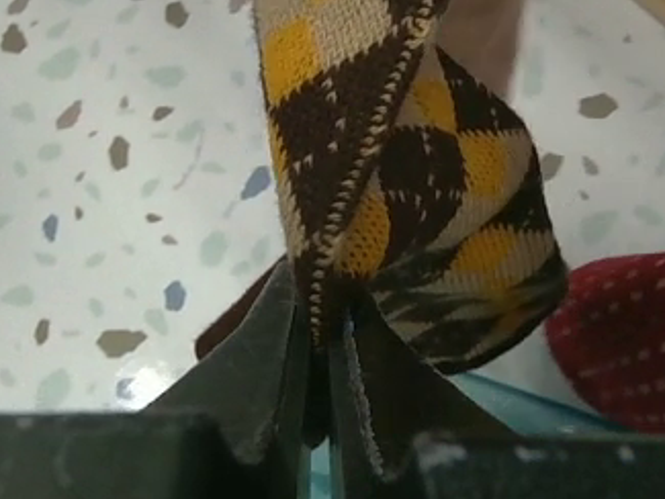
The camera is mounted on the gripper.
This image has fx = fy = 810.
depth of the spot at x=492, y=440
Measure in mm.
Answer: That's 34 mm.
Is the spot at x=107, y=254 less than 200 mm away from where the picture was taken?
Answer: no
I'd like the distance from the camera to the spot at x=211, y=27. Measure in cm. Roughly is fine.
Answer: 47 cm from the camera.
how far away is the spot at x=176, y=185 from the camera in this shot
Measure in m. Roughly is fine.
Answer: Looks like 0.44 m.
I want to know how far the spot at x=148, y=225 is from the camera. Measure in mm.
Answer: That's 438 mm.
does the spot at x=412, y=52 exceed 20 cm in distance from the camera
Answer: no
